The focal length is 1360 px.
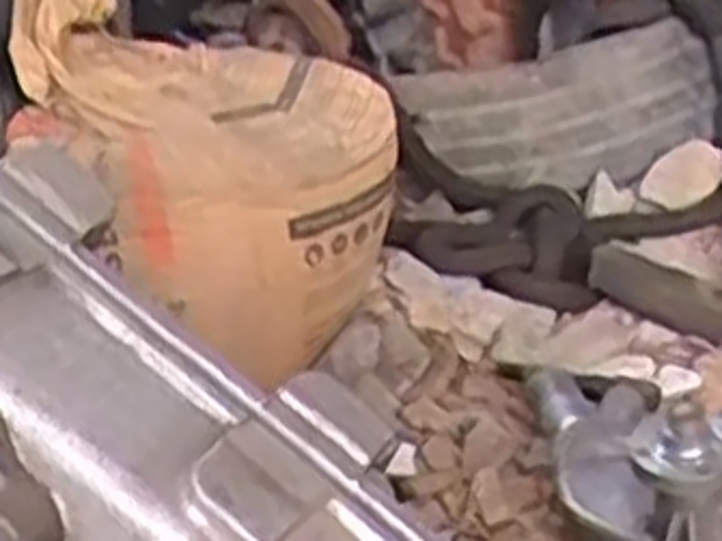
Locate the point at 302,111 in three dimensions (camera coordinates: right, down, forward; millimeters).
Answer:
(-47, -130, 1108)

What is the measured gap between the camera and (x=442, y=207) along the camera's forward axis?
1368 mm

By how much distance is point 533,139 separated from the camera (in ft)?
4.483

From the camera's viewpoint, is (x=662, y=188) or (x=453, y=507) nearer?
(x=453, y=507)

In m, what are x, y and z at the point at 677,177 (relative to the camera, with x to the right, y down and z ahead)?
(0.323, -0.095, 1.371)

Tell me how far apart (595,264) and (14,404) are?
894 millimetres

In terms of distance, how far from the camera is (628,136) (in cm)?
135.2

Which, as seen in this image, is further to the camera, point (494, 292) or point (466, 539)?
point (494, 292)

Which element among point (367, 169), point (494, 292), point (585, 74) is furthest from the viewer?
point (585, 74)

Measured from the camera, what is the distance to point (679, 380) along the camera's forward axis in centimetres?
110.9

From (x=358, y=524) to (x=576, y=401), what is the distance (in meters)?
0.660

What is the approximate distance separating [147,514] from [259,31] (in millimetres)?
1076

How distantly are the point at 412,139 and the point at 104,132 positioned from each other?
40.1 centimetres

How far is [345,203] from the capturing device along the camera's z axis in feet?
3.471

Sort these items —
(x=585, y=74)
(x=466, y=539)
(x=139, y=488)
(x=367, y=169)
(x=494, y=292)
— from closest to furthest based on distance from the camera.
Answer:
(x=139, y=488) → (x=466, y=539) → (x=367, y=169) → (x=494, y=292) → (x=585, y=74)

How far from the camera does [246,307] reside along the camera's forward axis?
1039 mm

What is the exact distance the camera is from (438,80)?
4.462 feet

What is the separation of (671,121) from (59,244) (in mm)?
1070

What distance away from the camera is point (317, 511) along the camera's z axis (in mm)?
373

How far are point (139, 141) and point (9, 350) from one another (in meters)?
0.691

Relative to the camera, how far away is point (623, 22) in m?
1.360

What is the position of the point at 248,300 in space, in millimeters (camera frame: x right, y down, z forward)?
(-85, 23, 1037)

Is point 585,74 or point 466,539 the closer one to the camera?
point 466,539
